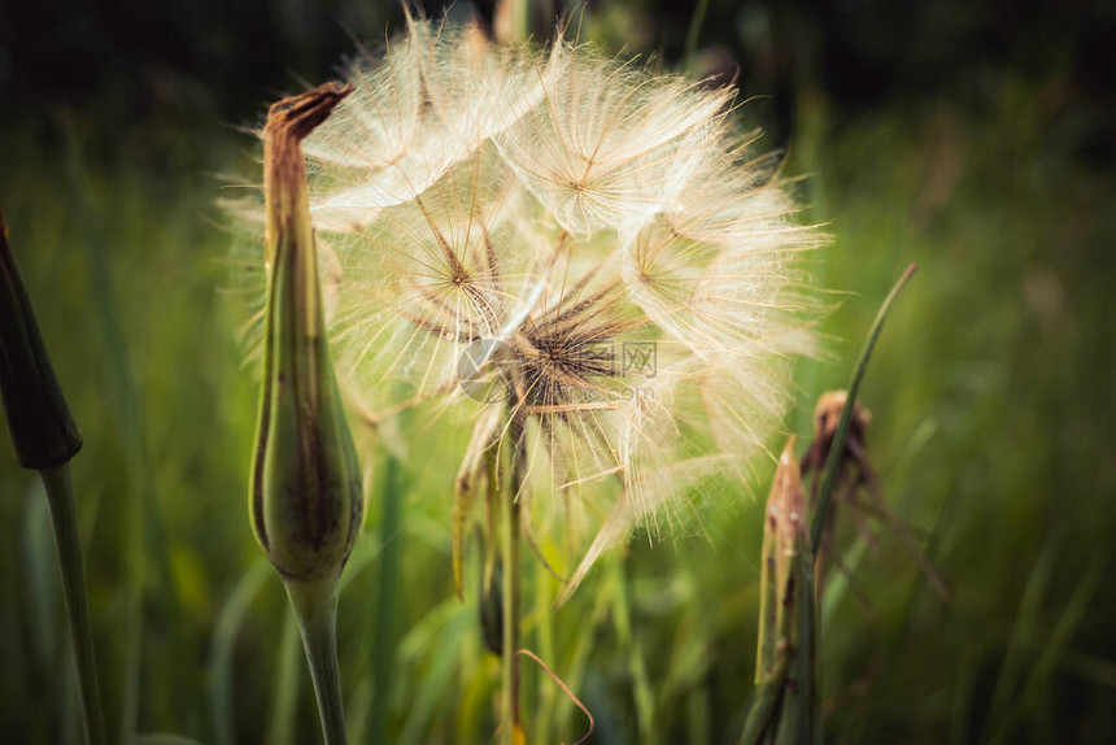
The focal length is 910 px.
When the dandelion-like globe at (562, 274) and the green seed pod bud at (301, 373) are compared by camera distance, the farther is the dandelion-like globe.
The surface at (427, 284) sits 144 millimeters from the camera.
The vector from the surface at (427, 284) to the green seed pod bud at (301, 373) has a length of 47 millimeters.
